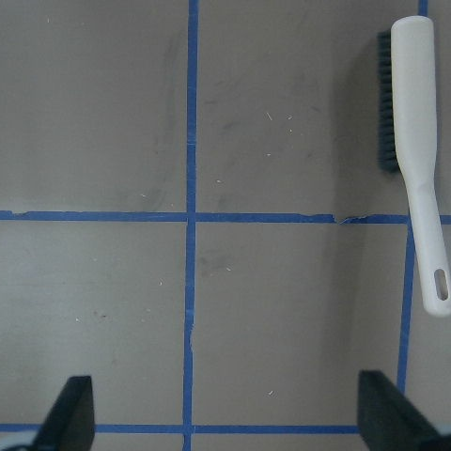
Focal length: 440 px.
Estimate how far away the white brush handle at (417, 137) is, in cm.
40.0
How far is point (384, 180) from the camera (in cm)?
46.2
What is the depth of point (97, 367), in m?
0.482
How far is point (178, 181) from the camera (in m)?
0.461
